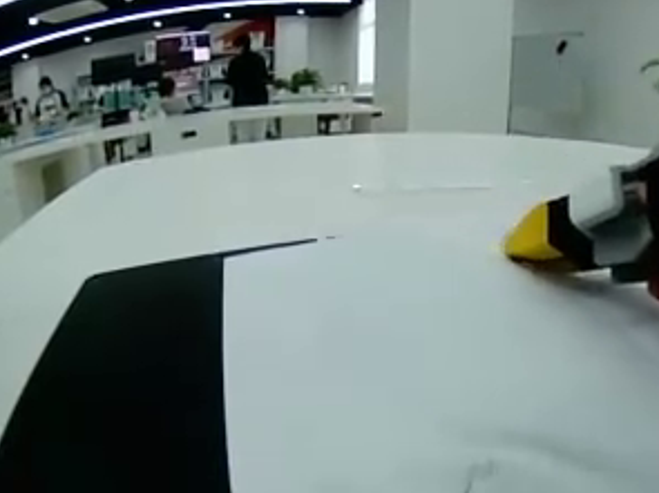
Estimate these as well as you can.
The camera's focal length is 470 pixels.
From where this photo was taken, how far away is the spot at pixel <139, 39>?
239.4 inches
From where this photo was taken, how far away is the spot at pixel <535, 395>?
6.4 inches
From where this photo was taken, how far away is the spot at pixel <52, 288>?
12.6 inches
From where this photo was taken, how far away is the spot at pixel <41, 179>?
93.9 inches
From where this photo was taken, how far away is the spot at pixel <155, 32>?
246.0 inches
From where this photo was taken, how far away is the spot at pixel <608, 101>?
105.9 inches
